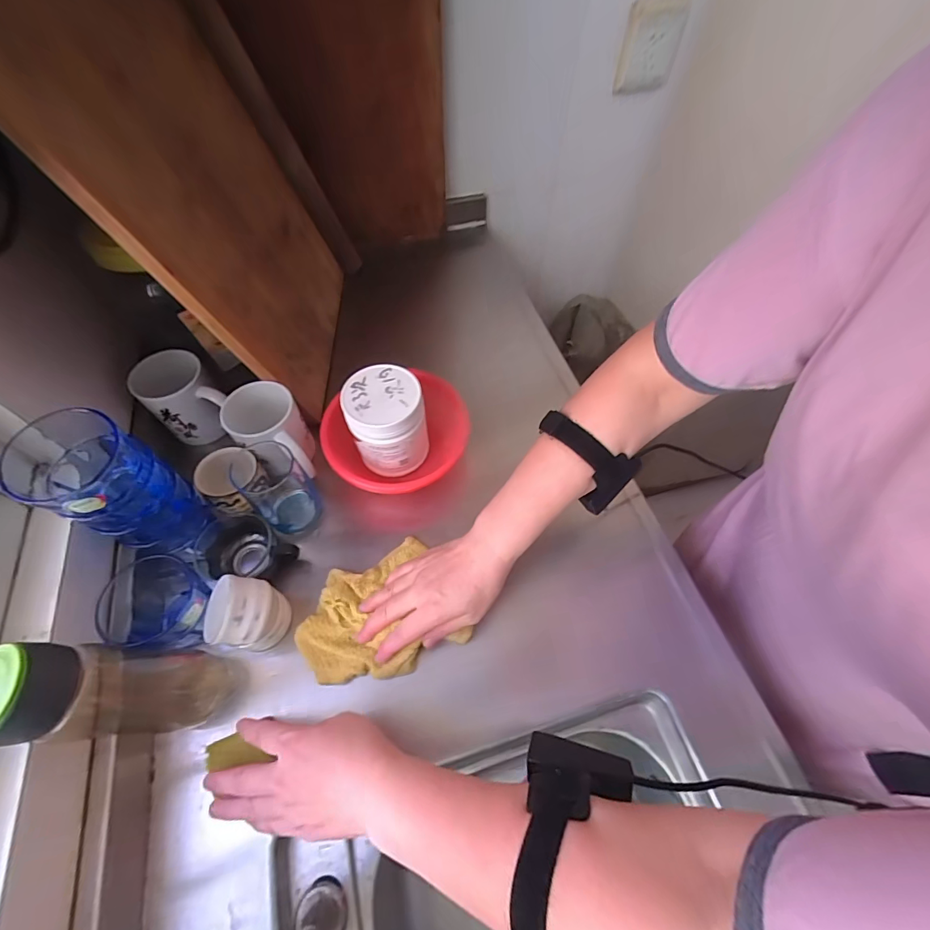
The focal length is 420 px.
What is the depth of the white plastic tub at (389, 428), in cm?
50.7
